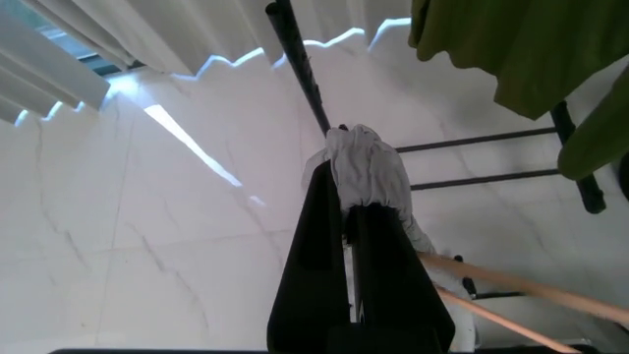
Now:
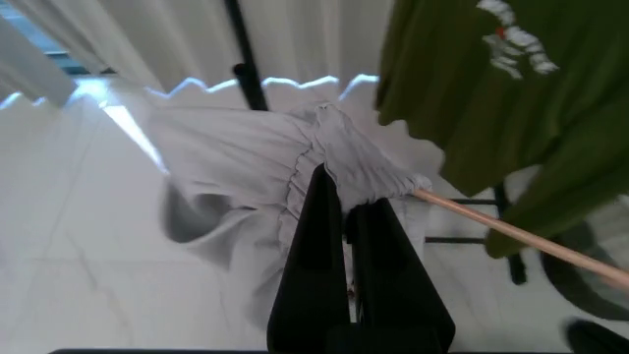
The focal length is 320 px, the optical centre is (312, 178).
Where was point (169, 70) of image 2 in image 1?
[192, 50]
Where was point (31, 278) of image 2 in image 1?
[107, 268]
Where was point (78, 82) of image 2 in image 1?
[110, 81]
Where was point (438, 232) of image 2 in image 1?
[497, 170]
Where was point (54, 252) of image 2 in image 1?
[121, 242]
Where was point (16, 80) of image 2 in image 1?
[56, 88]
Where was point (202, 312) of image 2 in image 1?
[266, 280]
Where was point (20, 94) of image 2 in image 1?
[61, 103]
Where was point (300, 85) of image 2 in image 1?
[324, 43]
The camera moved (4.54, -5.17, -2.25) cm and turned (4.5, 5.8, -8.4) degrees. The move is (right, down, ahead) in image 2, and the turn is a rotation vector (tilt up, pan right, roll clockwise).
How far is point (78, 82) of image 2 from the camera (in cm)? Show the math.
In image 1: (110, 81)
Lens distortion: small
Without the rotation = (110, 81) rotated by (-4.5, -5.8, 8.4) degrees = (83, 70)
Shift in y = 70 − 82 = -12 px
Pixels from centre = 70 − 178 = -108 px
Depth = (focal length × move down − pixels from centre × move ahead) / shift = (320 × (-5.17) − (-108) × (-2.25)) / (-12) = (-1654.4 − 243) / (-12) = -1897.4 / (-12) = 158.1 cm
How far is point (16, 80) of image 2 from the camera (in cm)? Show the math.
In image 1: (56, 88)
Lens distortion: too large to triangulate
Estimated depth ≈ 140.3 cm
